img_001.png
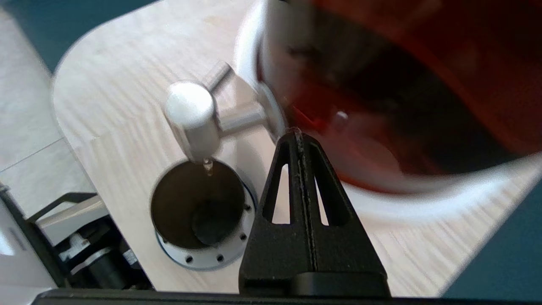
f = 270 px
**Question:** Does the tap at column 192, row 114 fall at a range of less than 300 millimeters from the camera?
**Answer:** Yes.

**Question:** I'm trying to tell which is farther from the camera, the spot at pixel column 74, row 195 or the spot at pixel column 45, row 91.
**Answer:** The spot at pixel column 45, row 91.

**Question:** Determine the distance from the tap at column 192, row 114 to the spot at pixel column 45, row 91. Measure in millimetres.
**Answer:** 1511 millimeters.

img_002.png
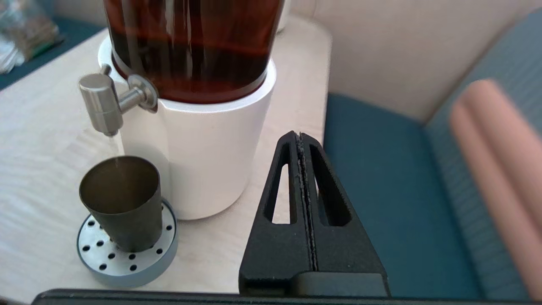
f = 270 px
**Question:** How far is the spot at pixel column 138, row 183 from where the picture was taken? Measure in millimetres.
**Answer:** 335 millimeters.

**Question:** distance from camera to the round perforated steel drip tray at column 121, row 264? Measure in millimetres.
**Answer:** 340 millimeters.

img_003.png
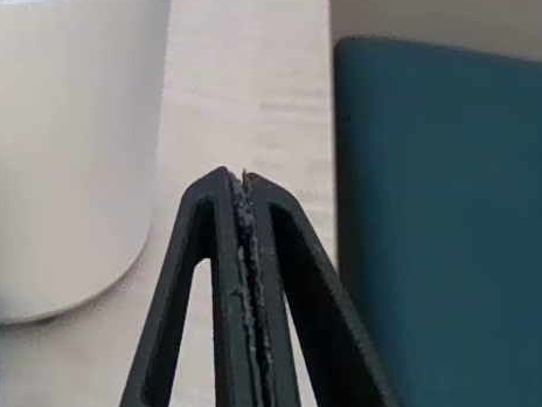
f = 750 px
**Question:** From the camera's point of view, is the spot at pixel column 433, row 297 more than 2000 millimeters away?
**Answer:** No.

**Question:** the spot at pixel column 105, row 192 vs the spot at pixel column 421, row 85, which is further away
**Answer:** The spot at pixel column 421, row 85.

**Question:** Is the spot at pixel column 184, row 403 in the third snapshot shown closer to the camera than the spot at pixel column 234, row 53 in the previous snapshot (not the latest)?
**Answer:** No.

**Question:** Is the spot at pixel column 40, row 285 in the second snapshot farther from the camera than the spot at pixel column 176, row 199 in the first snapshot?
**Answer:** Yes.

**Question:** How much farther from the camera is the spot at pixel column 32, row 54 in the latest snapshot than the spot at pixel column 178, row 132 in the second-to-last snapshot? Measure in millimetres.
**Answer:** 53 millimeters.

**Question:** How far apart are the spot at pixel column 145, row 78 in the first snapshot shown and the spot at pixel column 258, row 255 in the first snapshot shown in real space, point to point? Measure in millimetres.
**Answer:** 445 millimeters.

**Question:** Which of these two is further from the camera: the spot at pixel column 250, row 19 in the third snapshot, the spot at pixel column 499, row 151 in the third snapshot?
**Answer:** The spot at pixel column 499, row 151 in the third snapshot.

